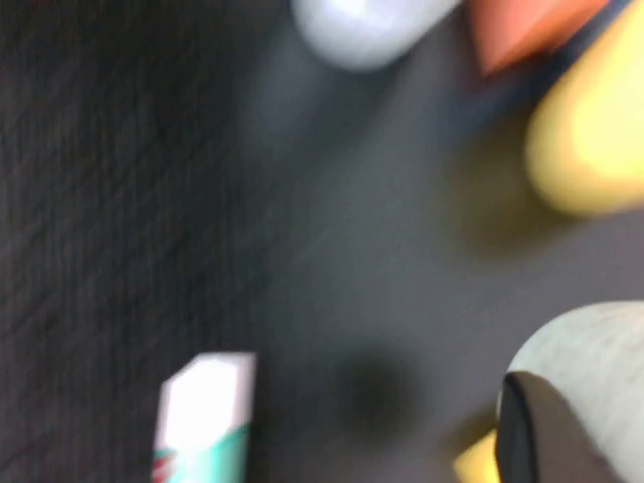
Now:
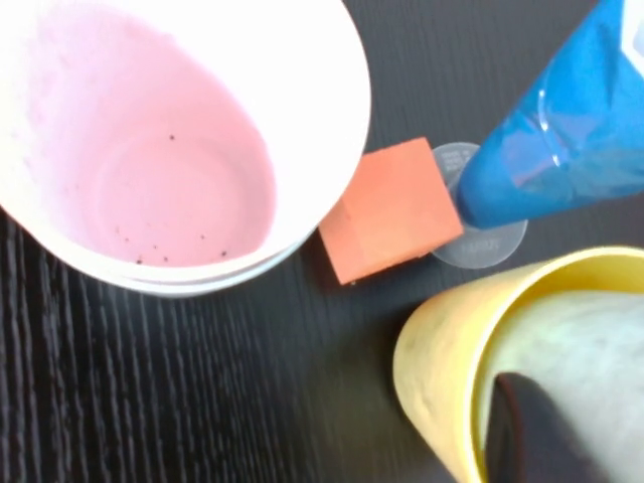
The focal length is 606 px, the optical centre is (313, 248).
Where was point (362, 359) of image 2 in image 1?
[487, 152]
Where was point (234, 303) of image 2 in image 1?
[387, 101]
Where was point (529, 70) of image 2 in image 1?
out of view
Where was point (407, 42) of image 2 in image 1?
out of view
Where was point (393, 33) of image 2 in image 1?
out of view
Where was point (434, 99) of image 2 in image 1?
out of view
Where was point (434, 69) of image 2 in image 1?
out of view
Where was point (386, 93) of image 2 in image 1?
out of view
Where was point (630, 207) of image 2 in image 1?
out of view
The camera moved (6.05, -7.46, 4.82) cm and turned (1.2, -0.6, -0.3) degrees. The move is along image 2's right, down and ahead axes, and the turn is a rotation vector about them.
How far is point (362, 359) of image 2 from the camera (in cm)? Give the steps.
In image 1: (487, 152)
Lens distortion: small
Corrected for the turn = (487, 152) rotated by (-1.2, 0.6, 0.3) degrees = (494, 166)
Parallax in y = 166 - 359 = -193 px
Pixels from centre = 166 - 248 = -82 px
Depth = (focal length · move down - pixels from centre · move ahead) / parallax = (606 · (-7.46) - (-82) · 4.82) / (-193) = (-4520.76 - (-395.24)) / (-193) = -4125.52 / (-193) = 21.4 cm
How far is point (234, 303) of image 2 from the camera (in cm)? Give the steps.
In image 1: (387, 101)
Lens distortion: small
Corrected for the turn = (387, 101) rotated by (-1.2, 0.6, 0.3) degrees = (394, 115)
Parallax in y = 115 - 303 = -188 px
Pixels from centre = 115 - 248 = -133 px
Depth = (focal length · move down - pixels from centre · move ahead) / parallax = (606 · (-7.46) - (-133) · 4.82) / (-188) = (-4520.76 - (-641.06)) / (-188) = -3879.7 / (-188) = 20.6 cm
